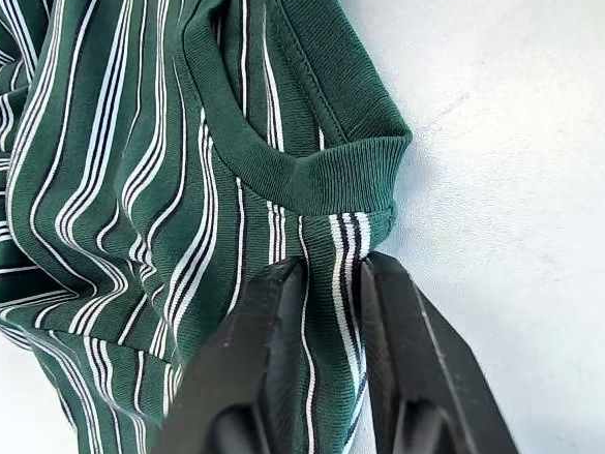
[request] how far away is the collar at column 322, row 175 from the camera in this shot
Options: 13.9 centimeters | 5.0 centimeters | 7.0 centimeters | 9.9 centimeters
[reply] 9.9 centimeters
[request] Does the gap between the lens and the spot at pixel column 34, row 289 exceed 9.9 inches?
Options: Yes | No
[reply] No
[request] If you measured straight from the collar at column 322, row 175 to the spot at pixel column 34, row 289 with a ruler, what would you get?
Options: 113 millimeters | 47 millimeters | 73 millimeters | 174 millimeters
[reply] 174 millimeters
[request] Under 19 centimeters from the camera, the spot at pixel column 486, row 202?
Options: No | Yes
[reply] Yes
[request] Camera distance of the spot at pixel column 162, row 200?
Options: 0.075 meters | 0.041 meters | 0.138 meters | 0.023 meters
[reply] 0.138 meters
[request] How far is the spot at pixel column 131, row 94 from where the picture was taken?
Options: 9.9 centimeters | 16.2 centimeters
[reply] 16.2 centimeters
